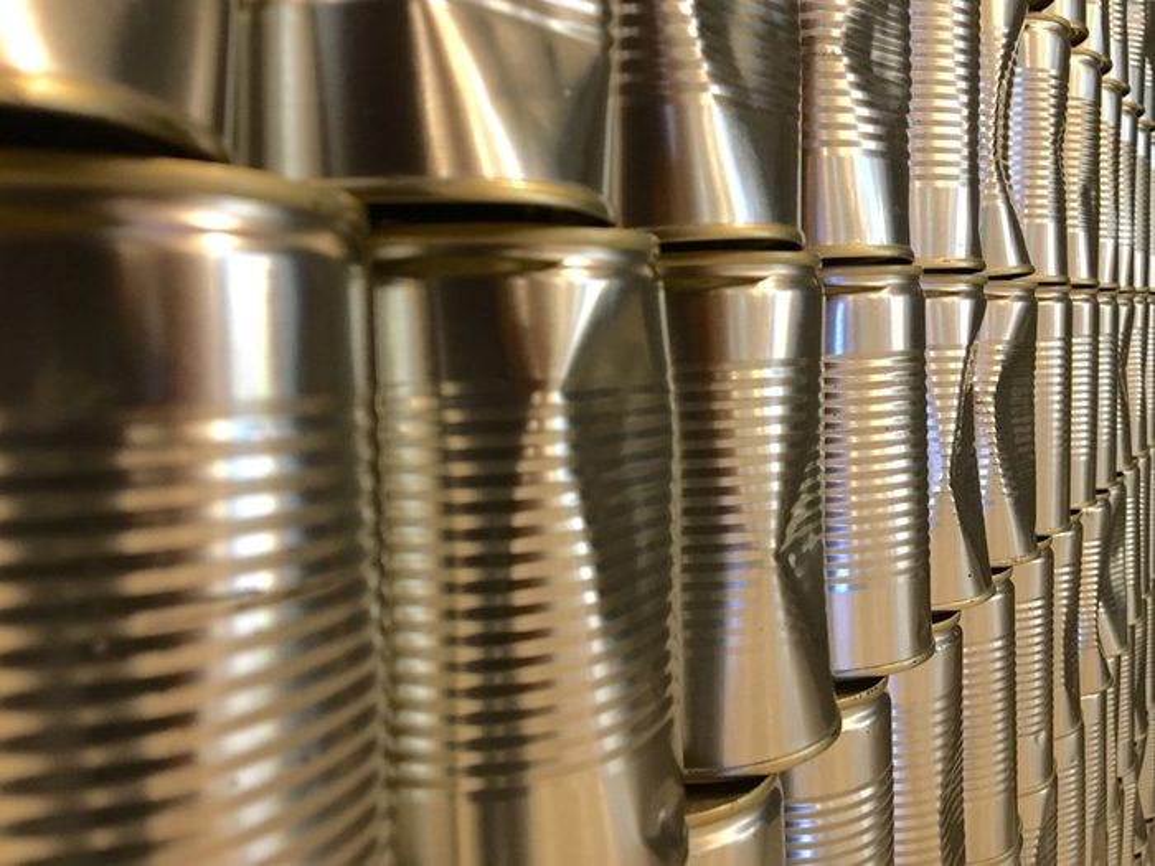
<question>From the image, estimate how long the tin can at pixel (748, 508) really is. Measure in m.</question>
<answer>0.109 m</answer>
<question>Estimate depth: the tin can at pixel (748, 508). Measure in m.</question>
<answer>0.378 m</answer>
